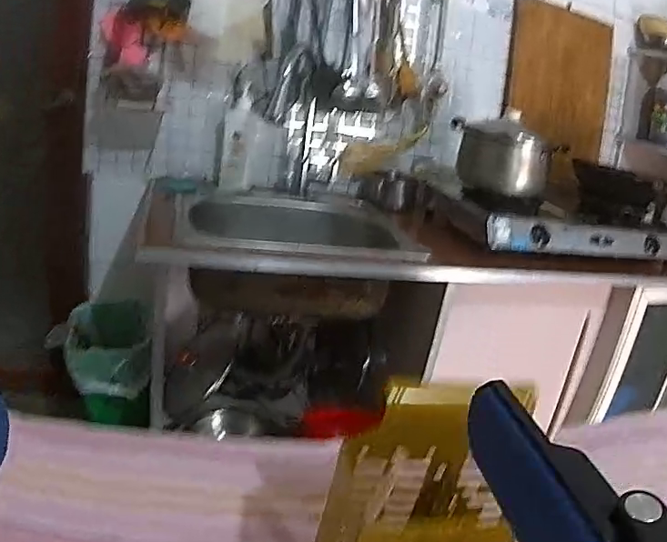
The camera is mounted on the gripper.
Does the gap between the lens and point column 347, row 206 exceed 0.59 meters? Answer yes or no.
Yes.

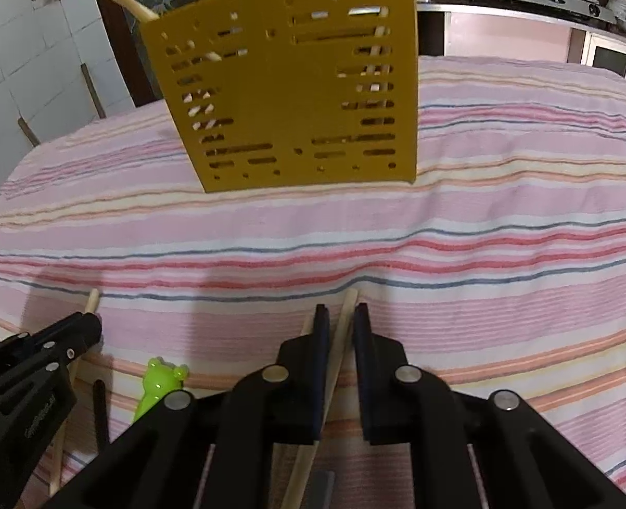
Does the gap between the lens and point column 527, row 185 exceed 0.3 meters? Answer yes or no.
No.

